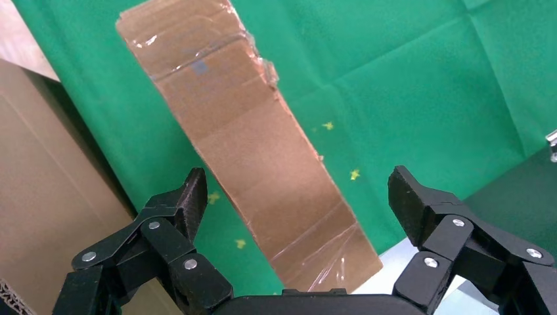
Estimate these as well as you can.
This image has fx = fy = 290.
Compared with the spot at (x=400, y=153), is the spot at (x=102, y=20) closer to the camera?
yep

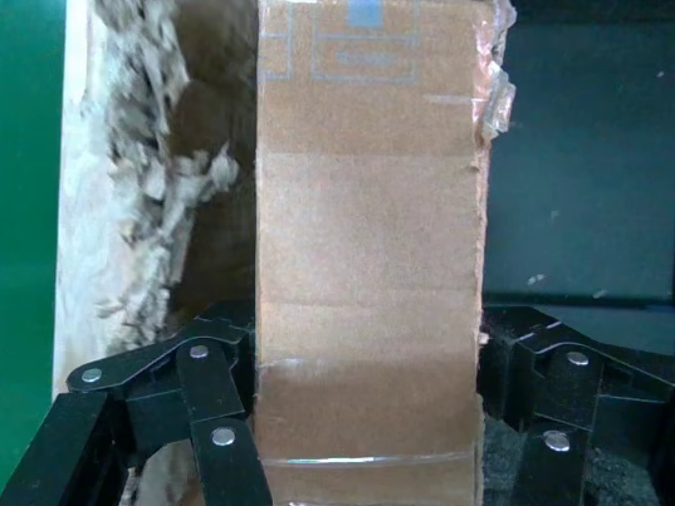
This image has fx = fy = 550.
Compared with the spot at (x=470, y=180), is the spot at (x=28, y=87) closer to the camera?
nope

